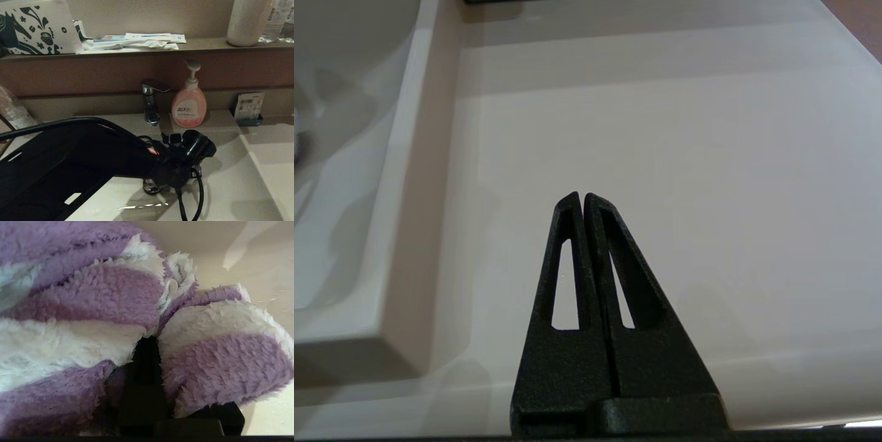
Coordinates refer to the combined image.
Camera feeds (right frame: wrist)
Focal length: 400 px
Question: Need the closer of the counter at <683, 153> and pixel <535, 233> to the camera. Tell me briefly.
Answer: Looks like pixel <535, 233>.

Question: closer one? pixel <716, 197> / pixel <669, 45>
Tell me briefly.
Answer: Looks like pixel <716, 197>.

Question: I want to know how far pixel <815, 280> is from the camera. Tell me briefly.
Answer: It's roughly 24.8 cm from the lens.

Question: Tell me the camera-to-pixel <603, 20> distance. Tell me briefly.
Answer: Its depth is about 40.8 cm.

